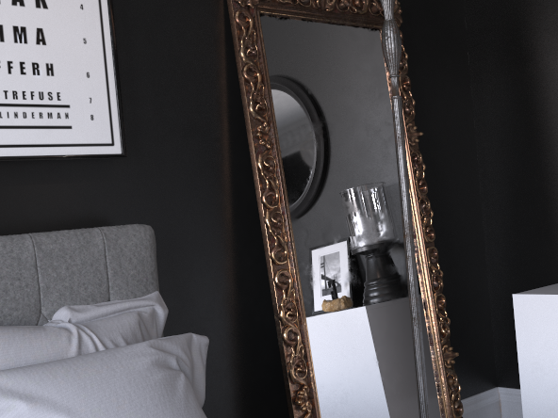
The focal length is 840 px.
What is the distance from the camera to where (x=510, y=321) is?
4123 millimetres

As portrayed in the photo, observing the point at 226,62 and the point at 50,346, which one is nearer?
the point at 50,346

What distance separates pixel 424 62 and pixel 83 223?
198cm

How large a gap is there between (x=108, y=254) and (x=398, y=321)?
4.67 feet

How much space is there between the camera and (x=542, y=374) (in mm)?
3290

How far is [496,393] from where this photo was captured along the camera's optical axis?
417 cm

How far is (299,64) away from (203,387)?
1489mm

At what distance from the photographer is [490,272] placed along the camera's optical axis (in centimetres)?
419

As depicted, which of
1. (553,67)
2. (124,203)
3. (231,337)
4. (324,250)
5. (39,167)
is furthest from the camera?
(553,67)

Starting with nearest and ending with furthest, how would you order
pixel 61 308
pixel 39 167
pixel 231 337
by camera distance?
pixel 61 308 → pixel 39 167 → pixel 231 337

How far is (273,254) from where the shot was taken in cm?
303

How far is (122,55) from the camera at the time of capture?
9.19 feet

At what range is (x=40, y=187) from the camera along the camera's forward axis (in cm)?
256

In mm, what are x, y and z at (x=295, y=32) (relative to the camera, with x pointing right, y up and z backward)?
(65, 698, -3322)

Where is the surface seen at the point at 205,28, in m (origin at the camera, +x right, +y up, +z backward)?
(-0.27, 0.66, -3.06)

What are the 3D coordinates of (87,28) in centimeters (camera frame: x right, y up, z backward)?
(-61, 57, -266)

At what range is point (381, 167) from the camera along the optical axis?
11.7 feet

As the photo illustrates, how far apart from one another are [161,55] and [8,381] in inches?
56.0

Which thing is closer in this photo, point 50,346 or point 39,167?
point 50,346

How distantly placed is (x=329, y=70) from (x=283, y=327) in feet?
3.57

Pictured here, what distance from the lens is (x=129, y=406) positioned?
189 centimetres

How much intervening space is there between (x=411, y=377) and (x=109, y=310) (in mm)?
1525

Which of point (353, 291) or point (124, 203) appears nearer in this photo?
point (124, 203)
